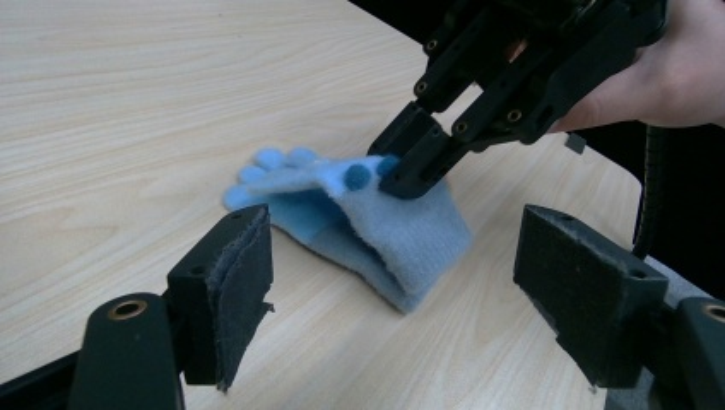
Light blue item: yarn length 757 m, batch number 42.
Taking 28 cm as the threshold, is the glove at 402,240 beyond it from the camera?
no
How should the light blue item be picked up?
Gently pinch a fold of it.
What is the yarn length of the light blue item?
757 m
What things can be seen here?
There is a light blue knitted item with short rounded digits, a pale wood-grain surface, black gripper parts and part of a person's hand.
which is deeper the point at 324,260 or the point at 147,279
I think the point at 324,260.
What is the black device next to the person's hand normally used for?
It is used for grasping and moving objects.
